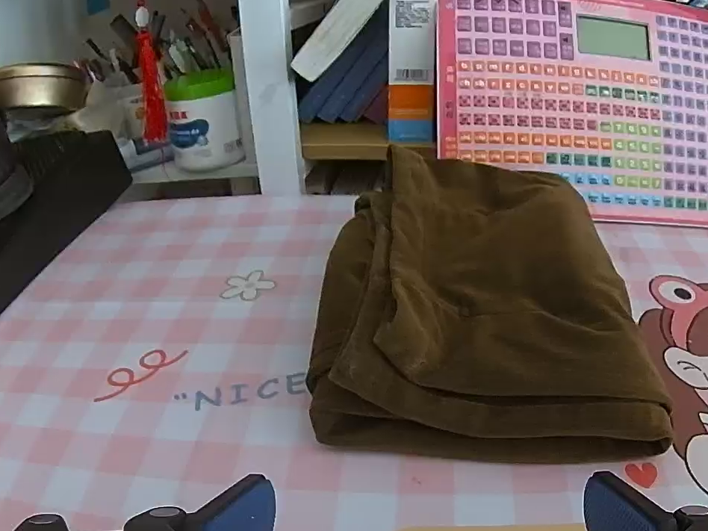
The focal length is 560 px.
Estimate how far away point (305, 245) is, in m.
0.418
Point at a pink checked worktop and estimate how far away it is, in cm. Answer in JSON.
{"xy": [56, 310], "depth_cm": 35.5}
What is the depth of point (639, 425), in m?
0.246
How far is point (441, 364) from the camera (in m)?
0.253
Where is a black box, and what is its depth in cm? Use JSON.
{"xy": [19, 235], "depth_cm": 37.1}
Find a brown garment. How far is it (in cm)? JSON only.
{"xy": [482, 317], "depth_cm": 27.3}
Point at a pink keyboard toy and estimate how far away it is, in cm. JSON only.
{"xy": [601, 101], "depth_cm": 43.1}
